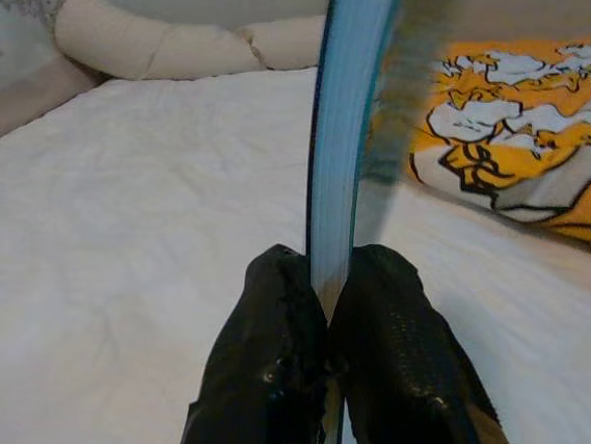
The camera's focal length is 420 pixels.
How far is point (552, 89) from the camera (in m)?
0.70
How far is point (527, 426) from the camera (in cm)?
25.4
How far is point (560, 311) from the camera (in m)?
0.32
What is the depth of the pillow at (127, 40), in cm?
99.3
